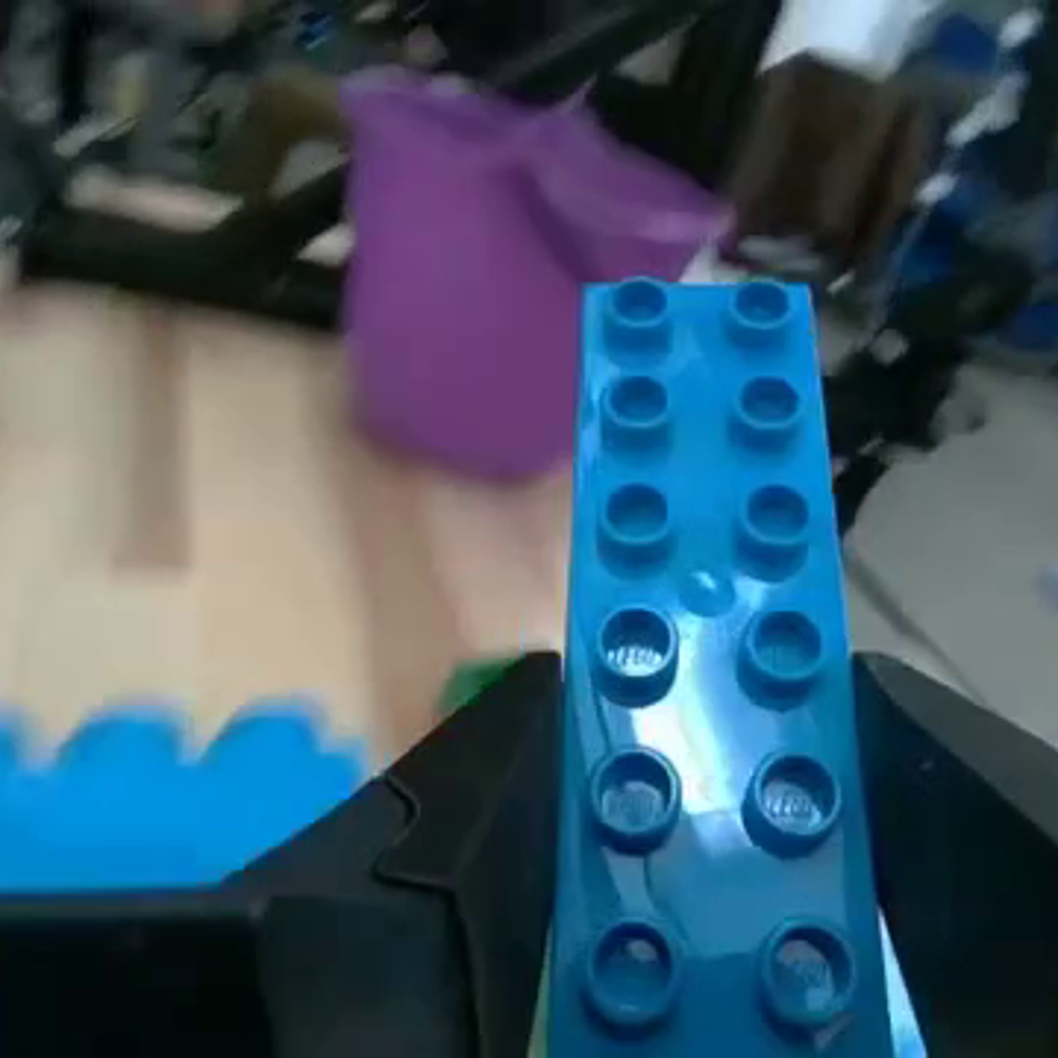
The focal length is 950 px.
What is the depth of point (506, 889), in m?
0.07
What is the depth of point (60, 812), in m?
0.18
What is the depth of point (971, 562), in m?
2.91
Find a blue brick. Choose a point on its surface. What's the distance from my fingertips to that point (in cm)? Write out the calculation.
Where the fingertips would meet: at (714, 704), depth ≈ 11.0 cm
Blue brick: at (715, 959), depth ≈ 8.9 cm
Ahead = object depth − fingertip depth = 8.9 − 11.0 = -2.1 cm
Right of the fingertips ≈ -0.2 cm
Down from the fingertips ≈ 2.0 cm
Total distance = √(ahead² + right² + down²) = √((-2.1)² + (-0.2)² + 2.0²) = 2.9 cm
